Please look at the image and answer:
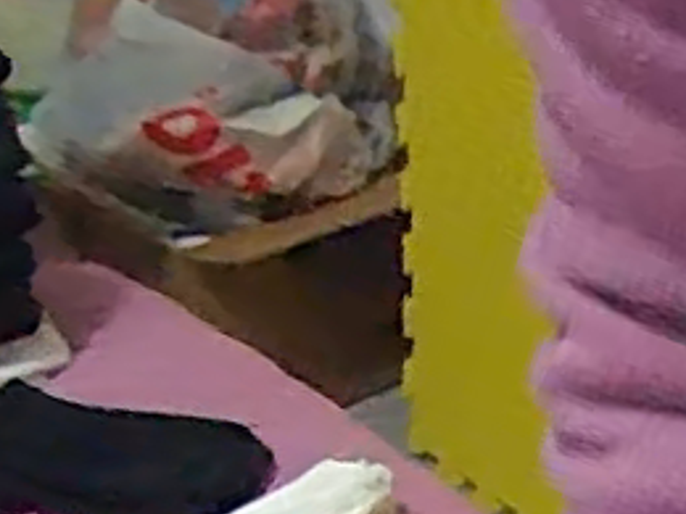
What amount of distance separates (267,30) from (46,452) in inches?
40.70

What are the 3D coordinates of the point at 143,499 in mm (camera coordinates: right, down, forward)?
(-121, 147, 889)

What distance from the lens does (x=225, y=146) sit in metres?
1.761

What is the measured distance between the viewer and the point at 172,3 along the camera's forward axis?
5.775ft

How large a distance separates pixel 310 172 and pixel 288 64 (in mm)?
139

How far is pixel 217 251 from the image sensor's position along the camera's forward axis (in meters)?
1.735

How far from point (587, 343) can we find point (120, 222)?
1.454 metres

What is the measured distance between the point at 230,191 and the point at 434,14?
320 millimetres

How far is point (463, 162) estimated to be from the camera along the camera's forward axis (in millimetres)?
1714

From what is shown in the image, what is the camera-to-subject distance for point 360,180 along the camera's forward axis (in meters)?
1.792

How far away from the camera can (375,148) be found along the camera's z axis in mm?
1817

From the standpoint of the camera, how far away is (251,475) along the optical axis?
945 millimetres

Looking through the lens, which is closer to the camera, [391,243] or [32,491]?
[32,491]

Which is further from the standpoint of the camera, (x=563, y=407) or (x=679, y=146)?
(x=563, y=407)

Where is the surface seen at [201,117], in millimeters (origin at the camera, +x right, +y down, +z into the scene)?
(-169, -167, 1762)

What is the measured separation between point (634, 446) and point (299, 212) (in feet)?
4.752

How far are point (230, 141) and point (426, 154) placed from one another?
242 mm

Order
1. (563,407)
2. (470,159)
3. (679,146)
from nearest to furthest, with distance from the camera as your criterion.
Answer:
(679,146)
(563,407)
(470,159)

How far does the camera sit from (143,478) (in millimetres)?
890

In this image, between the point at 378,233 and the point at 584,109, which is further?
the point at 378,233

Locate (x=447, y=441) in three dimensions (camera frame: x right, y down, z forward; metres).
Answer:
(0.123, 0.218, 1.732)

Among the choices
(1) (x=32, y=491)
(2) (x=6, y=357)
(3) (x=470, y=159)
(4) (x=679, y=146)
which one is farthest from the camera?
(3) (x=470, y=159)

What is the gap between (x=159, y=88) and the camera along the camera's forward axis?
1768mm
